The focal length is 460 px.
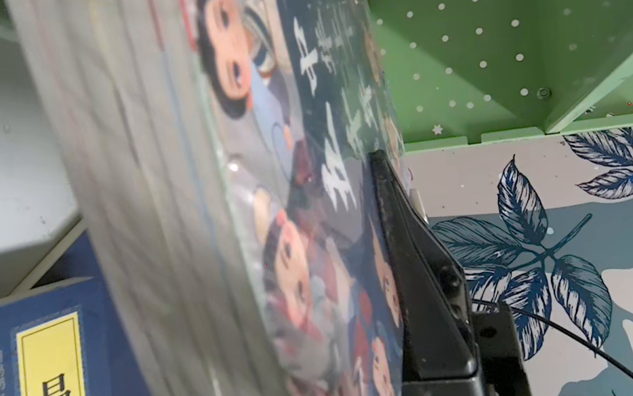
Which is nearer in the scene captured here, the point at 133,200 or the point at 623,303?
the point at 133,200

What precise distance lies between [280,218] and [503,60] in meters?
0.404

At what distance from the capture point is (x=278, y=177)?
0.083 metres

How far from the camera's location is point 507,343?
19.7cm

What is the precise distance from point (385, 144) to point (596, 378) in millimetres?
670

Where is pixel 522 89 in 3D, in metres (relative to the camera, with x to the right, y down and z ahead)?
(0.181, -0.092, 0.420)

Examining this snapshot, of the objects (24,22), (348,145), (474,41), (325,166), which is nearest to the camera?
(24,22)

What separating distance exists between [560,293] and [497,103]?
42.5 cm

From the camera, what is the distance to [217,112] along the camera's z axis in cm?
6.2

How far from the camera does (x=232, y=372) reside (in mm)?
76

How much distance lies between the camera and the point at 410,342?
177 mm

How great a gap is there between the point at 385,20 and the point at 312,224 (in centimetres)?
40.7

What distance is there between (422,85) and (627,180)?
43.9 centimetres

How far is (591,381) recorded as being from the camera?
72.1 centimetres

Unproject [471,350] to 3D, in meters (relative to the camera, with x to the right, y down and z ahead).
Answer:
(0.056, 0.052, 0.181)

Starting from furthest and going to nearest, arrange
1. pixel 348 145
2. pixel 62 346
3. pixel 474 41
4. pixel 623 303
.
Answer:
pixel 623 303, pixel 474 41, pixel 62 346, pixel 348 145

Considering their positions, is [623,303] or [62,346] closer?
[62,346]

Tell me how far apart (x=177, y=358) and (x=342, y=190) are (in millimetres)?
65

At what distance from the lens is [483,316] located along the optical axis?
212 millimetres

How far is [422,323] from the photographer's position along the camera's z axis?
0.576 feet

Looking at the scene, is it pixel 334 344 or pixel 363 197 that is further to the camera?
pixel 363 197

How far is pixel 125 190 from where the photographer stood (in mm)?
66

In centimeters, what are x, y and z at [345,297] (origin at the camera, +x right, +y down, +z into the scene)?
(0.6, 2.2, 11.3)
